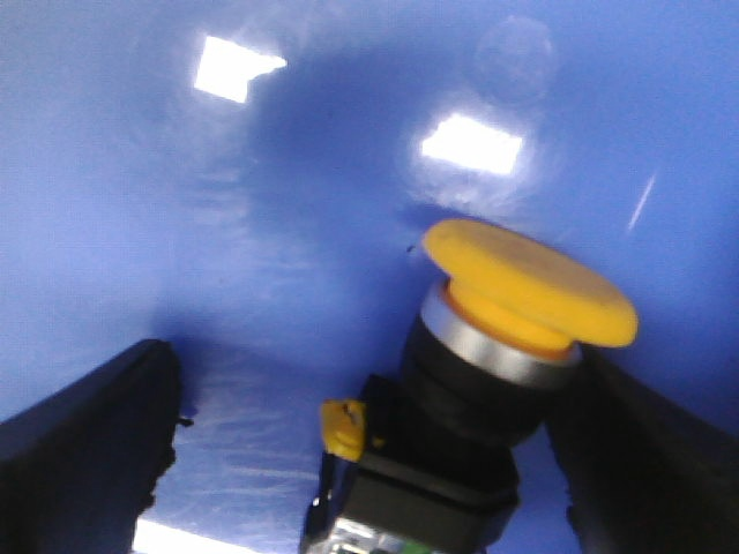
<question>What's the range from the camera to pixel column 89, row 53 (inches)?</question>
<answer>About 4.3 inches.</answer>
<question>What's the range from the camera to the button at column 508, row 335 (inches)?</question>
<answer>About 3.7 inches.</answer>
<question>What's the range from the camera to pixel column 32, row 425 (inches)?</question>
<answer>About 2.9 inches.</answer>
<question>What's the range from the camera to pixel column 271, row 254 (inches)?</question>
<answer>About 4.6 inches.</answer>
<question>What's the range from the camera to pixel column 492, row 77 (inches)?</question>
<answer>About 4.3 inches.</answer>
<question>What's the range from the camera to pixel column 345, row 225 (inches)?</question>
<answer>About 4.6 inches.</answer>
